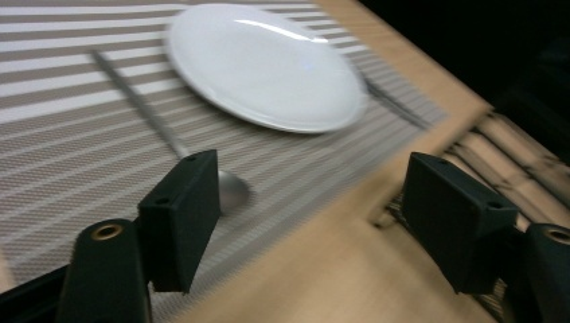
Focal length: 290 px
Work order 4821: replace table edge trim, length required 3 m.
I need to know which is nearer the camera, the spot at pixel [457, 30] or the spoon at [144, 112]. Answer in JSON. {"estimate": "spoon at [144, 112]"}
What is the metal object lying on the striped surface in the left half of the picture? It is a spoon.
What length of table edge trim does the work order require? 3 m
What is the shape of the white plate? Round
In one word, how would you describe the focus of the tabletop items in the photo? Blurry
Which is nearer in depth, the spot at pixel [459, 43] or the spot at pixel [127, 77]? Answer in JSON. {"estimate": "spot at pixel [127, 77]"}
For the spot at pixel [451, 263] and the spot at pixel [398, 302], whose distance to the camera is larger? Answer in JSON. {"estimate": "spot at pixel [398, 302]"}
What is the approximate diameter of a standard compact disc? About 12 centimetres
